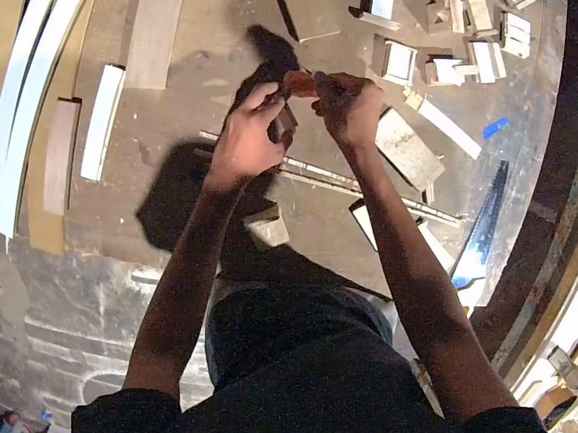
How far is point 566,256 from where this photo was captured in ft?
2.819

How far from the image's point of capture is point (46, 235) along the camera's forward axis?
0.523m

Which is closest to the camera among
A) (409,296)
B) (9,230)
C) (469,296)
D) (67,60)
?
(409,296)

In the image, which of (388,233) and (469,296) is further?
(469,296)

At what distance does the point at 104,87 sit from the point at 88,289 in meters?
1.166

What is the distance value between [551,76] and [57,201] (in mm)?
1037

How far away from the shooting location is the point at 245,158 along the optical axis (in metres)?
0.422

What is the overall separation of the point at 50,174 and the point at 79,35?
0.805 feet

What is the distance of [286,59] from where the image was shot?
0.497m

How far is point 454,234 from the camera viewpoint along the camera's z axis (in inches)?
24.62

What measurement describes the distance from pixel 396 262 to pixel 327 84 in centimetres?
24.0

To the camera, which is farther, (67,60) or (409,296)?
(67,60)

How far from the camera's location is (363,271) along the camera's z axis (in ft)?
2.061

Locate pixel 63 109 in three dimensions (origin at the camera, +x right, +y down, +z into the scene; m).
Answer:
(-0.378, -0.179, 0.451)

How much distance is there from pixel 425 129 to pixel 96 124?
1.856 feet

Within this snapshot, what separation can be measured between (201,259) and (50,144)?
353mm

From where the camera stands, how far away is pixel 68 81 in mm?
446

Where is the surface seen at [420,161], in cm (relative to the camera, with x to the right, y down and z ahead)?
(23.0, -9.7, 55.4)

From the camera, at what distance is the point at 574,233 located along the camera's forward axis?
2.761ft

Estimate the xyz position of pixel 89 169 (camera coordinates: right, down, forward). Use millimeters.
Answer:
(-341, -80, 502)

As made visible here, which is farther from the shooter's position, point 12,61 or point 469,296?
point 469,296

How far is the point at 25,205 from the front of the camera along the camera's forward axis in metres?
0.497

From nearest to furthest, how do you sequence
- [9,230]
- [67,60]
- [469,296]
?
[67,60] < [9,230] < [469,296]
